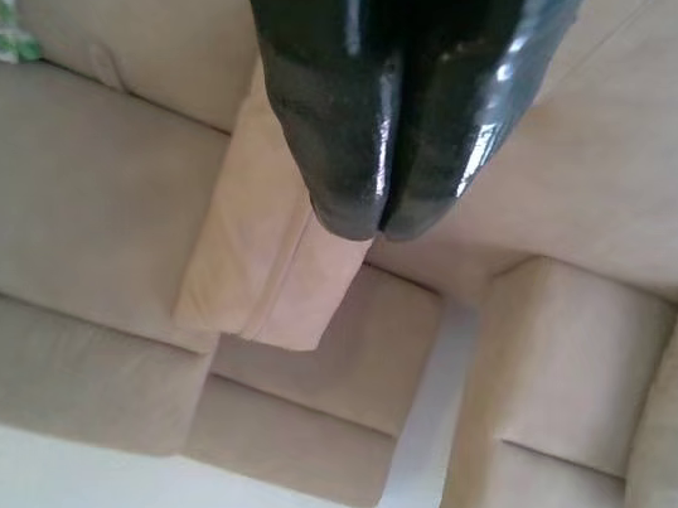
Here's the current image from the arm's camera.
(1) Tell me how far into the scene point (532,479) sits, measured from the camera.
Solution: ~101.5 centimetres.
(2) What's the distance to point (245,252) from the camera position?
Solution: ~78.7 centimetres.
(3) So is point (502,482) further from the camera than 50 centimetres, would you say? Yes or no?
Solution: Yes.
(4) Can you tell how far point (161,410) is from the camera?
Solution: ~89.4 centimetres.
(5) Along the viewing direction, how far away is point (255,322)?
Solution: ~85.2 centimetres.
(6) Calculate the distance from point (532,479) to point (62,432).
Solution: ~89.9 centimetres.
